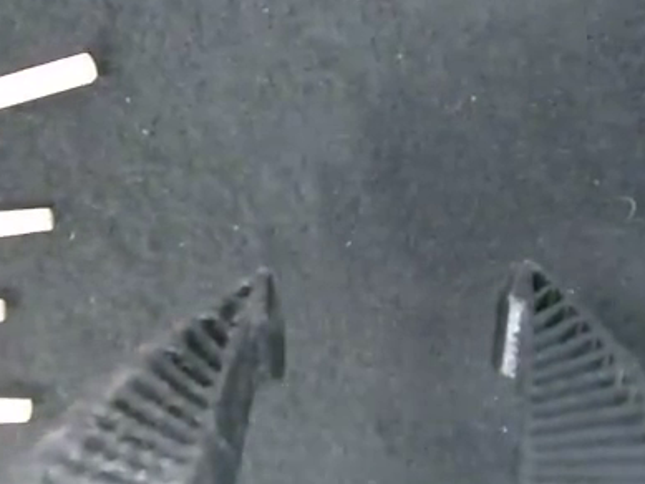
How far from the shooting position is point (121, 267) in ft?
0.516

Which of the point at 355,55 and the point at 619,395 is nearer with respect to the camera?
the point at 619,395

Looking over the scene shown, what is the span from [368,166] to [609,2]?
5.7cm

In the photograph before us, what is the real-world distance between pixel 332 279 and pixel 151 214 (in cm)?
4.0

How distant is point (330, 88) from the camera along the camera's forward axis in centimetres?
15.1

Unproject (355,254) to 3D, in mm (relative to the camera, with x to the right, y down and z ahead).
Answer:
(7, 3, 155)

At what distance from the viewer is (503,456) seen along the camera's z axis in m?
0.158

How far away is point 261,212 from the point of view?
155mm

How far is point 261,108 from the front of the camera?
152 millimetres

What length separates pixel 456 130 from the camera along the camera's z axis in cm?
15.1

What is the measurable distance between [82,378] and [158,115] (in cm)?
5.7

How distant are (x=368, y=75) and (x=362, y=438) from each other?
7.5cm

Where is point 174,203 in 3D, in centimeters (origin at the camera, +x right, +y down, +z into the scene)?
(-3.0, -0.8, 15.5)

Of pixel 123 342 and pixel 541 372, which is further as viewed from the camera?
pixel 123 342

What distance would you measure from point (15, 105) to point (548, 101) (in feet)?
0.355

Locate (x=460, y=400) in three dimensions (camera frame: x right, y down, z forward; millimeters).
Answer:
(28, 33, 157)

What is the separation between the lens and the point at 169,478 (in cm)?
8.9

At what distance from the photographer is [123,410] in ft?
0.322

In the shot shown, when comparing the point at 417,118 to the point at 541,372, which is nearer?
the point at 541,372

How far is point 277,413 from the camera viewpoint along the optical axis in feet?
0.524

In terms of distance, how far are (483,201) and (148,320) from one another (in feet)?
0.241
